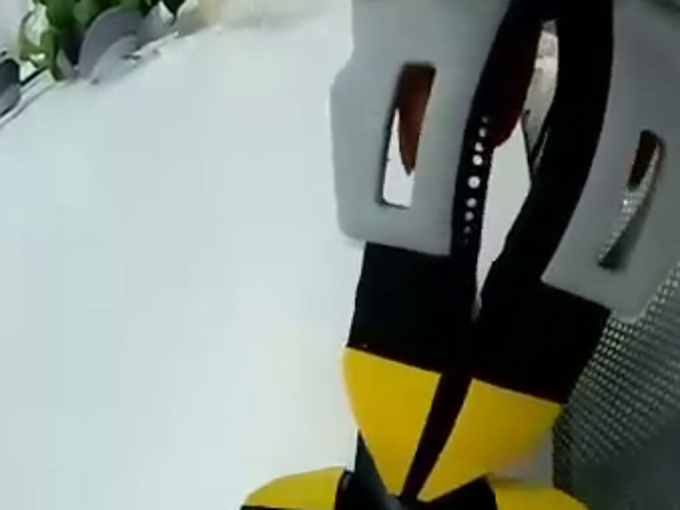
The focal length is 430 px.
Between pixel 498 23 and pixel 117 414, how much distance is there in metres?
0.19

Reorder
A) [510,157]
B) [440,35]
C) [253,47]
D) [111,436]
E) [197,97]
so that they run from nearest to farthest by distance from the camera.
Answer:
[440,35]
[111,436]
[510,157]
[197,97]
[253,47]

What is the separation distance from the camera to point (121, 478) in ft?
0.44

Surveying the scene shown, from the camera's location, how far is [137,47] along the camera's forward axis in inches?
18.79

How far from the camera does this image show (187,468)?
0.14 meters

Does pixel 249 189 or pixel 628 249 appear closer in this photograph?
pixel 628 249

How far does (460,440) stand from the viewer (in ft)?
0.30

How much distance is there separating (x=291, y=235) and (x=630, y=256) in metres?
0.16

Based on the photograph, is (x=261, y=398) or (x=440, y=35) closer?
(x=440, y=35)

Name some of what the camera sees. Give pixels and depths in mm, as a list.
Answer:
- table (101, 350): 176 mm

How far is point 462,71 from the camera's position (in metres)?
0.07

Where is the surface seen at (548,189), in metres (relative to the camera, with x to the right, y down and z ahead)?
(0.039, -0.013, 0.072)

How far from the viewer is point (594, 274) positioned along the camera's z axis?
7.2cm

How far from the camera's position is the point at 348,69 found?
0.249 feet

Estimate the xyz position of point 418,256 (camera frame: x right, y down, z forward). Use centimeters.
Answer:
(1.5, 0.0, 8.3)

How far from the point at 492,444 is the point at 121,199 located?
263 millimetres

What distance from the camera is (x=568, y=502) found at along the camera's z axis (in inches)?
2.94

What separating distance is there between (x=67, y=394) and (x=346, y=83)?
18.3 cm
